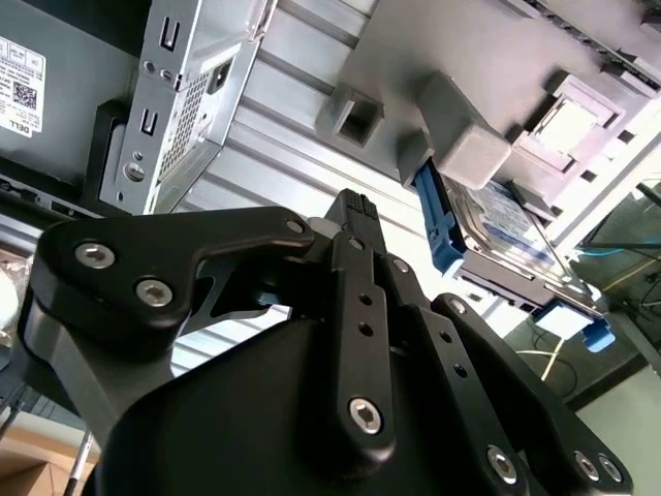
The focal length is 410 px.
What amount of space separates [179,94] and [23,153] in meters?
0.097

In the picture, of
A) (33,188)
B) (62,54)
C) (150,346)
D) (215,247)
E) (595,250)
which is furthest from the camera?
(595,250)

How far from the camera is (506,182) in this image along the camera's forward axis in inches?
13.93

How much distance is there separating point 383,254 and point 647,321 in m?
1.752

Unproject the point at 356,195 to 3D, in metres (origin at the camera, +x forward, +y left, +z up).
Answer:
(0.164, -0.011, 0.020)

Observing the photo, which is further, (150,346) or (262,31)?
(262,31)

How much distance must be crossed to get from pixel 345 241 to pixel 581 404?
6.654 ft

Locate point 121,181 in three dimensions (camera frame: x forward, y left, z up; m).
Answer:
(0.190, 0.097, 0.030)

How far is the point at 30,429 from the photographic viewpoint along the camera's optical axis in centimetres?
89.4

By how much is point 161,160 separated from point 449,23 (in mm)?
229

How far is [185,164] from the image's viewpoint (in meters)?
0.295

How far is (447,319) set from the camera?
0.104 metres

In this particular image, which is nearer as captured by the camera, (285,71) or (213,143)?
(285,71)

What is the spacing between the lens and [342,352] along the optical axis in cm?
7.5

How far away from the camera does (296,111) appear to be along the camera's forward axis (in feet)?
1.112

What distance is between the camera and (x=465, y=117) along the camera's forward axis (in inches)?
8.06

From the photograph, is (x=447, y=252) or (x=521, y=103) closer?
(x=447, y=252)

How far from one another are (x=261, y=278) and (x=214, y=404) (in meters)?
0.050

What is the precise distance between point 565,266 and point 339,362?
0.252 metres

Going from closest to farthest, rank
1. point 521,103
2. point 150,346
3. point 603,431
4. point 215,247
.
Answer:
point 150,346
point 215,247
point 521,103
point 603,431

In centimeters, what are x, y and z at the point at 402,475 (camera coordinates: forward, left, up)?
(6.6, -1.2, -3.7)

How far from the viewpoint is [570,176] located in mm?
348

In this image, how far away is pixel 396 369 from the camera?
9.0 cm
